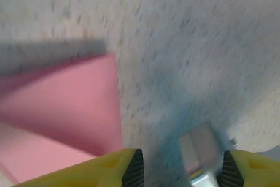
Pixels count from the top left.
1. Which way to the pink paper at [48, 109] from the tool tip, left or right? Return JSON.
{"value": "left"}
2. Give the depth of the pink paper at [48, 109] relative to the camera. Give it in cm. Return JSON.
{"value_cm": 14.8}
